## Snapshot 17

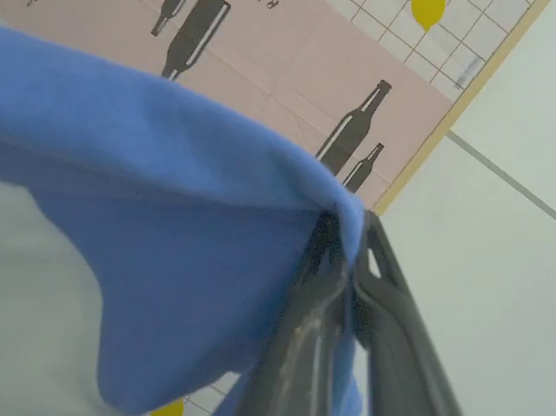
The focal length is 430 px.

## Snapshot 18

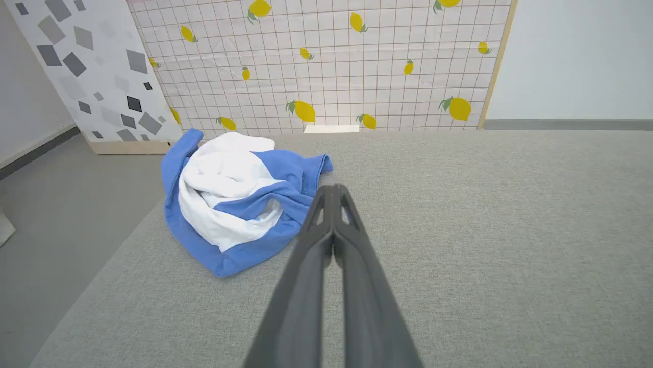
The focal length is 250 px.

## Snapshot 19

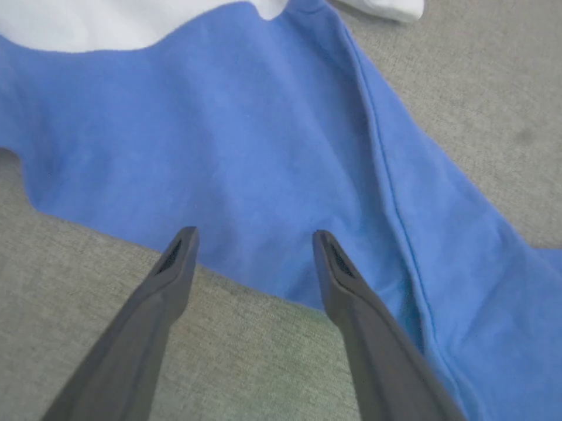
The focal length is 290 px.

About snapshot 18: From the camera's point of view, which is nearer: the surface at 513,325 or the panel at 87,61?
surface at 513,325
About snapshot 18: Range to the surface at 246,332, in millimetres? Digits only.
219
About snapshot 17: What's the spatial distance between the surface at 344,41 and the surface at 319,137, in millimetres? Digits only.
147
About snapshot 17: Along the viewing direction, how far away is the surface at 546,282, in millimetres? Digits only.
830
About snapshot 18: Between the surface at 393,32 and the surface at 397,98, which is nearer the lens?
surface at 393,32
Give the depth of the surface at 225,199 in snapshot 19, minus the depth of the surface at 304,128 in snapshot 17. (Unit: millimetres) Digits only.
-541
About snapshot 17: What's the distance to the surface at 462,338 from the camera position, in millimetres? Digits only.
884
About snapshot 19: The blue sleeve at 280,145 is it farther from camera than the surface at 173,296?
Yes.
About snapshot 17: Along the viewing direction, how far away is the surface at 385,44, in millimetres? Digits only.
603
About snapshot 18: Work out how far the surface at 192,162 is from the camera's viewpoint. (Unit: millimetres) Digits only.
294
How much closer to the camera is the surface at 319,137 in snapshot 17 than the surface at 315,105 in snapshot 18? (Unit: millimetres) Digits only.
333
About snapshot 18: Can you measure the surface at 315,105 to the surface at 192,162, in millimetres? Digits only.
747
